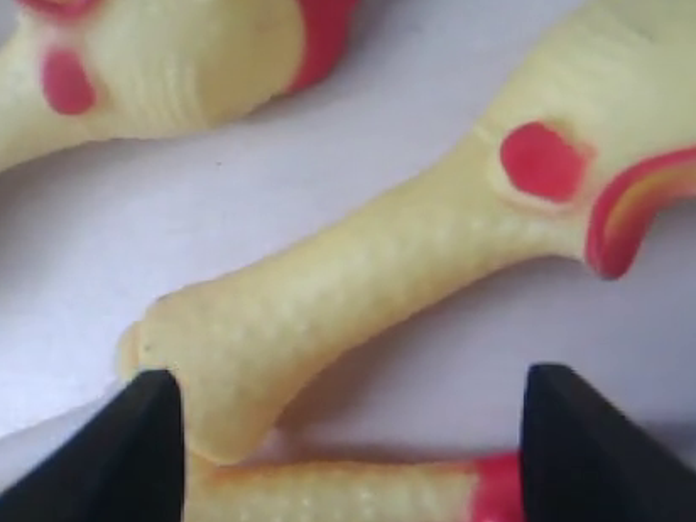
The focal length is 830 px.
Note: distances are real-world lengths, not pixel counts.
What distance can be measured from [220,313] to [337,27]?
74 mm

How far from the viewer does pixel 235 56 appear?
0.18 metres

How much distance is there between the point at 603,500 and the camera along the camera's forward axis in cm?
8.7

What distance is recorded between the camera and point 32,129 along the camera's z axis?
19.4 centimetres

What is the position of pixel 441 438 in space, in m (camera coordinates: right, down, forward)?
(0.021, 0.039, 0.189)

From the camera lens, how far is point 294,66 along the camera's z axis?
0.637 feet

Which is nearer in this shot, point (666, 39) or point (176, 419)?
point (176, 419)

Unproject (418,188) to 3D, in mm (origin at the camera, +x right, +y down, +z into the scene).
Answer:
(14, -14, 160)

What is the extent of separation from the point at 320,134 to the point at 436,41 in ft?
0.12

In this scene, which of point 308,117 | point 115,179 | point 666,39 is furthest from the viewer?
point 115,179

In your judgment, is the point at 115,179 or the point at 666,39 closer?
the point at 666,39

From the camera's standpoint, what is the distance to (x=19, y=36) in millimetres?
186

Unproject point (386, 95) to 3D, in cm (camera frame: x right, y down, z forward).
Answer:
(0.9, -4.0, 19.6)

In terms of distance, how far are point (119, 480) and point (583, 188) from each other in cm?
9.2

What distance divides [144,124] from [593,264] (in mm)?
106

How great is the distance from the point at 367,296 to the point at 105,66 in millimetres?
78

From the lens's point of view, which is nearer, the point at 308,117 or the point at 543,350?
the point at 543,350

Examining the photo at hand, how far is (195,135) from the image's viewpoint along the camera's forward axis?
0.717ft

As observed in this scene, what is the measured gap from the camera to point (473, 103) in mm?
187

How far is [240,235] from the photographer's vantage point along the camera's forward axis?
0.695 ft

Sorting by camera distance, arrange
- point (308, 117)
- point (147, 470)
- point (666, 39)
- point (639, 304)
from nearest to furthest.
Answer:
point (147, 470) → point (666, 39) → point (639, 304) → point (308, 117)

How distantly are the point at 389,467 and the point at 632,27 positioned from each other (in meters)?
0.10

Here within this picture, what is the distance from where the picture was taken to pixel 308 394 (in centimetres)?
20.3
